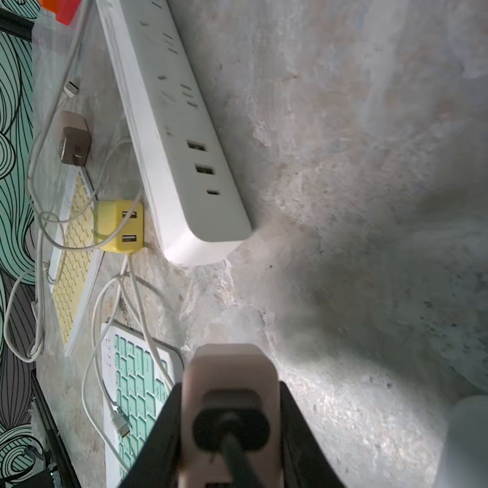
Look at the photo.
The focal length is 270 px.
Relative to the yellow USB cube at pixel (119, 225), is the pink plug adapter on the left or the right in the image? Right
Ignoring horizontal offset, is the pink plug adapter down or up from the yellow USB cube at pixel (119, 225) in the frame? Down
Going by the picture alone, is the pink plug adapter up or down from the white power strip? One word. Down
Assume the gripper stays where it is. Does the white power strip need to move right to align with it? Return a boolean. True
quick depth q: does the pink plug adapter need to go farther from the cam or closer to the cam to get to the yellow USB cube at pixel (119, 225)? Farther
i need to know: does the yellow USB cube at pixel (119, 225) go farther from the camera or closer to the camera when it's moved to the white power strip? Closer
